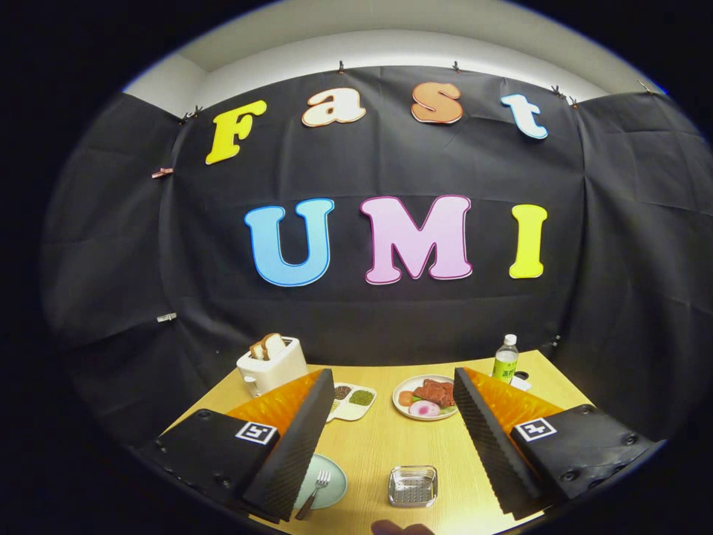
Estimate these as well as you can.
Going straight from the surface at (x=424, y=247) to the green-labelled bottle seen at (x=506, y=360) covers 18.1 inches.
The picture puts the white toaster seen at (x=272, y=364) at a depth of 22.7 inches.
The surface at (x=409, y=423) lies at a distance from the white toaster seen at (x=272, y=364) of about 15.4 inches.
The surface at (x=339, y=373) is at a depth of 30.5 inches.
